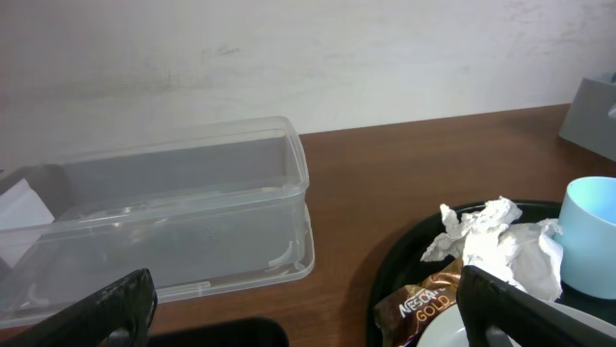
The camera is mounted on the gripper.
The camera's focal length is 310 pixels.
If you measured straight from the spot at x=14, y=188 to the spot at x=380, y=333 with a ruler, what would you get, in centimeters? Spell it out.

forty centimetres

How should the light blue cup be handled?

It should be gripped gently by its sides and kept upright in case it contains something.

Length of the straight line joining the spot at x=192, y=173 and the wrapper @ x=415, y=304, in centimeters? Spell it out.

thirty-four centimetres

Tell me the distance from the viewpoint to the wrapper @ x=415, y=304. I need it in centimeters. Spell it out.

twenty-five centimetres

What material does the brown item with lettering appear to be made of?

It appears to be made of thin, shiny plastic or foil.

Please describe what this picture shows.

A clear container stands on a brown table near a pale wall, with a dark tray to its right holding a light blue cup, crumpled white paper, a shiny brown wrapper and a white dish, while dark gripper fingers appear at the lower edge.

